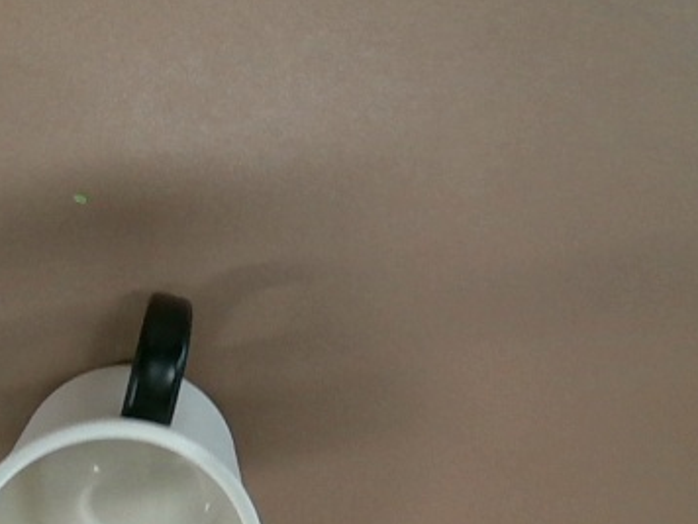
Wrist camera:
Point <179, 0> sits 0.29 metres from the camera.
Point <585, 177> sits 0.33 metres from the camera.
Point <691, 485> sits 0.36 metres from the camera.
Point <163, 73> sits 0.29 metres from the camera.
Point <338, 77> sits 0.31 metres from the camera.
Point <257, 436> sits 0.32 metres from the camera.
